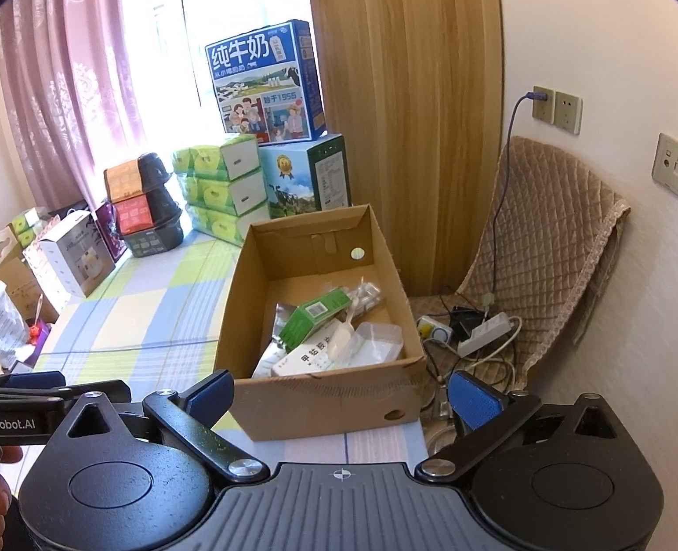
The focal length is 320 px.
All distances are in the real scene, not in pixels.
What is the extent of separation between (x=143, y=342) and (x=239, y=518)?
621mm

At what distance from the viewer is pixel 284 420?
33.9 centimetres

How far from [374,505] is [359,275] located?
1.875 feet

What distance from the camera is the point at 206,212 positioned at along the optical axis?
76.4 centimetres

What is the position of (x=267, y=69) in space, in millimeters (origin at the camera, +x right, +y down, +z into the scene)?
(-149, -438, 586)

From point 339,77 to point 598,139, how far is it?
23.57 inches

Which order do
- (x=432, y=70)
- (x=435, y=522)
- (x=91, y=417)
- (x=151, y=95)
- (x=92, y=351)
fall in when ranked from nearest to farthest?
1. (x=435, y=522)
2. (x=91, y=417)
3. (x=92, y=351)
4. (x=432, y=70)
5. (x=151, y=95)

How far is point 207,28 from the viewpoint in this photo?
50.77 inches

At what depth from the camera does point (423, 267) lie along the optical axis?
1070 millimetres

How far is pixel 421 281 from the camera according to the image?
110.7cm

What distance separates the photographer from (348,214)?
1.834ft

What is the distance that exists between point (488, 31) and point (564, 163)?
1.422ft

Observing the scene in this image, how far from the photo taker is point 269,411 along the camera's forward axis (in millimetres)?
327

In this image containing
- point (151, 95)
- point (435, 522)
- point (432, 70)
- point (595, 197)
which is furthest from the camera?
point (151, 95)

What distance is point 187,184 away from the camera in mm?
746

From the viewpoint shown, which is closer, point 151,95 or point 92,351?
point 92,351

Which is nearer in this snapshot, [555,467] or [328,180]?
[555,467]

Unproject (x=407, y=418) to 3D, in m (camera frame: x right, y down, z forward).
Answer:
(0.082, 0.169, 0.360)

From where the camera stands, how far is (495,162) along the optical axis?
0.871 meters

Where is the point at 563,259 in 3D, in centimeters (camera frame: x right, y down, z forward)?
(46.6, -4.0, 57.1)

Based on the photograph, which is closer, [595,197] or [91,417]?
[91,417]

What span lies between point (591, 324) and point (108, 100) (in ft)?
7.038

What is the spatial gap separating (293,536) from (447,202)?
39.20 inches
